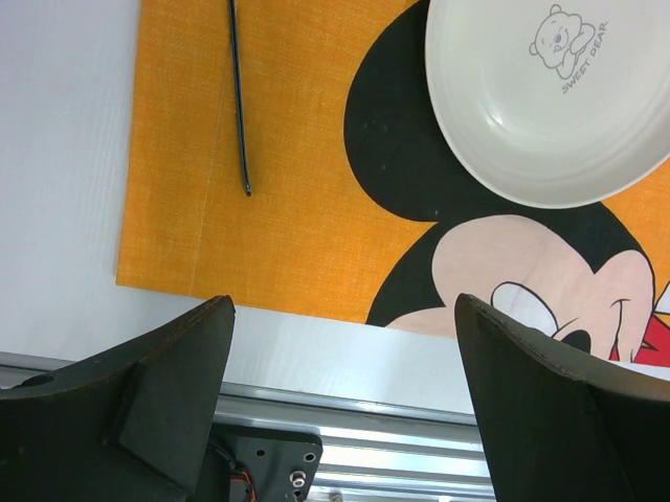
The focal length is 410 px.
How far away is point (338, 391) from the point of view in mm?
323

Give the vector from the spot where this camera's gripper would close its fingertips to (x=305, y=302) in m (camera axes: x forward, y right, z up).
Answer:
(0.137, -0.025, -0.017)

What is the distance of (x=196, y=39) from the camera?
217 mm

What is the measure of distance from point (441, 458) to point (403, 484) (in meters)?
0.043

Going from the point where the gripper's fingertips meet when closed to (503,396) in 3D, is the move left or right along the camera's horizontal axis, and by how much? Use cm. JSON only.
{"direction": "right", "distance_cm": 4.0}

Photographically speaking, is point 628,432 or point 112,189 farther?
point 112,189

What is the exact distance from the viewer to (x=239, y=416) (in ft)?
1.022

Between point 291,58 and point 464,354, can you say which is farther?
point 291,58

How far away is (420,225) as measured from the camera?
0.281 m

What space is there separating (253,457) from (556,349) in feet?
0.979

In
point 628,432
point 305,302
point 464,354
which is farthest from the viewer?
point 305,302

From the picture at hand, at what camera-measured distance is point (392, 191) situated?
268 millimetres

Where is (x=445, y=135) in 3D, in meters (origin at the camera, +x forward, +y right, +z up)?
(0.240, 0.062, 0.069)

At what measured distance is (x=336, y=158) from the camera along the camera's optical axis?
0.254 metres

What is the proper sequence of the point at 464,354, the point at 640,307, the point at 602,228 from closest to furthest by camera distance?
the point at 464,354 → the point at 602,228 → the point at 640,307

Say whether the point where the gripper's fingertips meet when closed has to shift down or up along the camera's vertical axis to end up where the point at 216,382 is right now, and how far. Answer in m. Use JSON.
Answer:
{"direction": "down", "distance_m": 0.022}

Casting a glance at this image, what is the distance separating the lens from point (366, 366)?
0.318 meters

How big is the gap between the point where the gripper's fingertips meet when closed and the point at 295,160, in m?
0.128

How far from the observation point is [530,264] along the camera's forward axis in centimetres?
30.8

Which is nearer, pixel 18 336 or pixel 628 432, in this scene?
pixel 628 432

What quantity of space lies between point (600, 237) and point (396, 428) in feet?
0.739

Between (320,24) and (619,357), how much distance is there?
368mm

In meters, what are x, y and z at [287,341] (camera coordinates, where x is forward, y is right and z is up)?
(0.297, -0.038, -0.065)

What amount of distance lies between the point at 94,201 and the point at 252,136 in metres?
0.101

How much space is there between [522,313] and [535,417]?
0.856 ft

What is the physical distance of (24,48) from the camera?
207mm

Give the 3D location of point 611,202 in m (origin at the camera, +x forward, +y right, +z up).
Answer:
(0.302, 0.202, 0.037)
